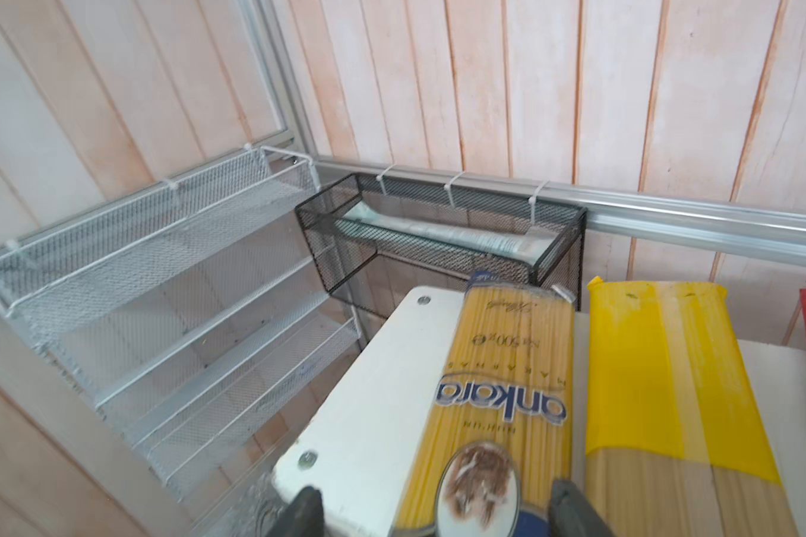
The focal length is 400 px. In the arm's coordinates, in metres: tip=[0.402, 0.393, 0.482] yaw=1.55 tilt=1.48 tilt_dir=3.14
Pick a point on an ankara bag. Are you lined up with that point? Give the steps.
Ankara bag: at (502, 385)
Going straight down, the gripper lands: below the image
Error right in the image ≈ 0.031 m
Error up in the image ≈ 0.115 m
Image right, in the arm's axes = (cos(yaw), sin(yaw)) = (cos(1.55), sin(1.55)) = (0.021, 1.000)
Image up, in the arm's axes = (-sin(yaw), cos(yaw)) = (-1.000, 0.021)
Move = error right * image right + error up * image up = 0.031 * (0.021, 1.000) + 0.115 * (-1.000, 0.021) = (-0.114, 0.033) m
New position = tip + move = (0.402, 0.393) + (-0.114, 0.033) = (0.288, 0.426) m
Distance to move = sqrt((-0.114)^2 + 0.033^2) = 0.119 m
Lined up (within 0.02 m)? 0.119 >= 0.02, so no
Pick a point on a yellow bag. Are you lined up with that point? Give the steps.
Yellow bag: at (670, 385)
Going straight down, the gripper lands: below the image
Error right in the image ≈ 0.121 m
Error up in the image ≈ 0.103 m
Image right, in the arm's axes = (cos(yaw), sin(yaw)) = (cos(1.55), sin(1.55)) = (0.021, 1.000)
Image up, in the arm's axes = (-sin(yaw), cos(yaw)) = (-1.000, 0.021)
Move = error right * image right + error up * image up = 0.121 * (0.021, 1.000) + 0.103 * (-1.000, 0.021) = (-0.100, 0.123) m
New position = tip + move = (0.402, 0.393) + (-0.100, 0.123) = (0.302, 0.516) m
Distance to move = sqrt((-0.100)^2 + 0.123^2) = 0.159 m
Lined up (within 0.02 m)? 0.159 >= 0.02, so no
